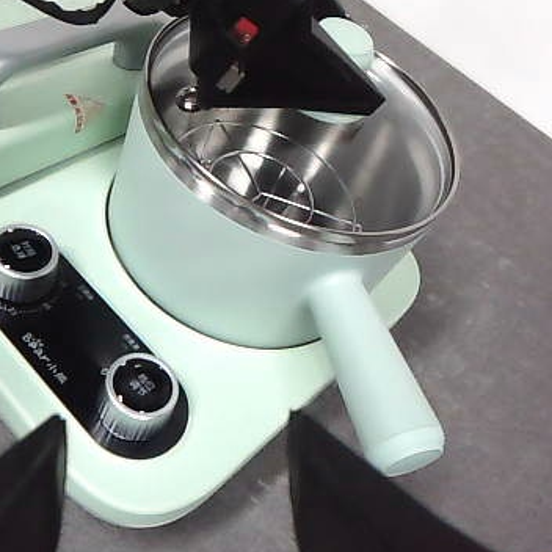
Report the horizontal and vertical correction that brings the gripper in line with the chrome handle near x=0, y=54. Shift it 3.2 inches to the left and 1.8 inches up.
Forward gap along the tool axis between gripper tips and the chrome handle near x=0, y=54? Close to 9.5 inches.
